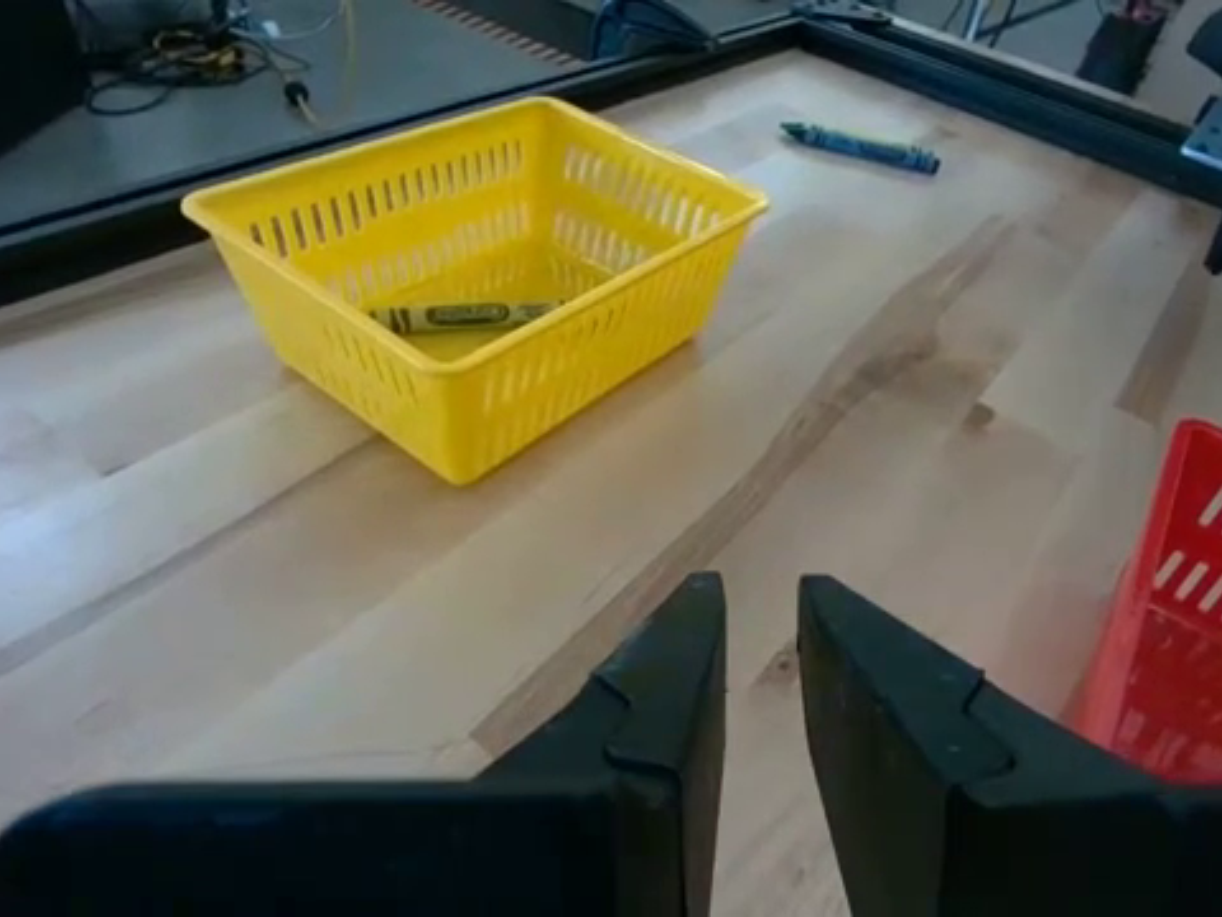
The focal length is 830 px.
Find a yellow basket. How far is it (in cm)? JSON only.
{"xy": [510, 205], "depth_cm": 33.1}
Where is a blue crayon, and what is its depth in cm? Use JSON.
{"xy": [894, 154], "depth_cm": 47.6}
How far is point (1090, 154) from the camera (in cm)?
53.6
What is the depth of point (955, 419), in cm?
31.0
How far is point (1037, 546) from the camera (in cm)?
26.6
